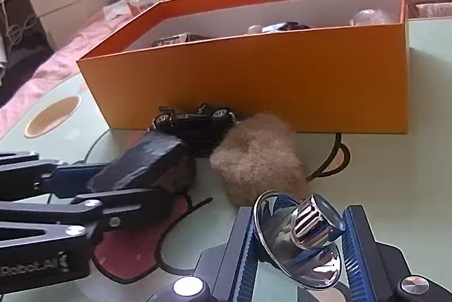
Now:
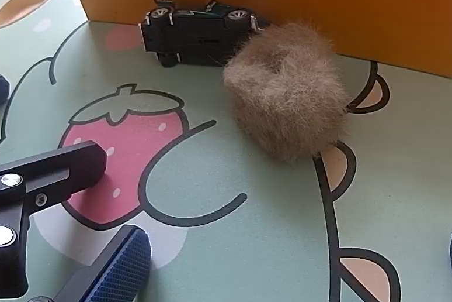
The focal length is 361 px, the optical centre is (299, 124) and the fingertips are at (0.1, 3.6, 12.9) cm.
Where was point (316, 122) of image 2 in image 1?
[277, 185]
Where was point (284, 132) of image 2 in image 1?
[255, 197]
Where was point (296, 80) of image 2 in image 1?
[259, 156]
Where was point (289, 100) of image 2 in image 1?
[253, 171]
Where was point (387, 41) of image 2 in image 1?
[344, 114]
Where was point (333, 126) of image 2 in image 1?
[293, 187]
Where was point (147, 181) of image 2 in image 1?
[161, 246]
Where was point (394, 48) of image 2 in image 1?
[348, 119]
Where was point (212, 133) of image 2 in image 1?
[210, 207]
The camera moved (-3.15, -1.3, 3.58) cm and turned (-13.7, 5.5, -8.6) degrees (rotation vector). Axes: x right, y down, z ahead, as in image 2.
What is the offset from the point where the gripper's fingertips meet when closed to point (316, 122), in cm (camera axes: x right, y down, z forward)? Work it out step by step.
Match in image 1: (277, 185)
Lens distortion: small
Without the rotation = (277, 185) rotated by (13.7, -5.5, 8.6) degrees = (240, 92)
Shift in x = 240 - 316 = -76 px
Pixels from centre = 240 - 299 = -59 px
Depth = (focal length × move right - pixels from centre × move ahead) / shift = (361 × (-3.15) - (-59) × 3.58) / (-76) = (-1137.15 - (-211.22)) / (-76) = -925.93 / (-76) = 12.2 cm
Right of the camera = (x - centre x) × depth / focal length = (316 - 299) × 12.2 / 361 = 0.6 cm
Down from the camera = (y - centre y) × depth / focal length = (122 - 124) × 12.2 / 361 = -0.1 cm
Offset = (right, down, depth) - fingertips = (0.6, -0.1, 12.2) - (0.1, 3.6, 12.9) = (0.5, -3.7, -0.7) cm
Would closing now pinch that exact spot? no
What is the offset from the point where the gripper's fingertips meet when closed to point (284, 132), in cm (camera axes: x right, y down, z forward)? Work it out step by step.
Match in image 1: (255, 197)
Lens distortion: small
Without the rotation = (255, 197) rotated by (13.7, -5.5, 8.6) degrees = (216, 100)
Shift in x = 216 - 284 = -68 px
Pixels from centre = 216 - 299 = -83 px
Depth = (focal length × move right - pixels from centre × move ahead) / shift = (361 × (-3.15) - (-83) × 3.58) / (-68) = (-1137.15 - (-297.14)) / (-68) = -840.01 / (-68) = 12.4 cm
Right of the camera = (x - centre x) × depth / focal length = (284 - 299) × 12.4 / 361 = -0.5 cm
Down from the camera = (y - centre y) × depth / focal length = (132 - 124) × 12.4 / 361 = 0.3 cm
Offset = (right, down, depth) - fingertips = (-0.5, 0.3, 12.4) - (0.1, 3.6, 12.9) = (-0.6, -3.3, -0.5) cm
Would closing now pinch that exact spot? no
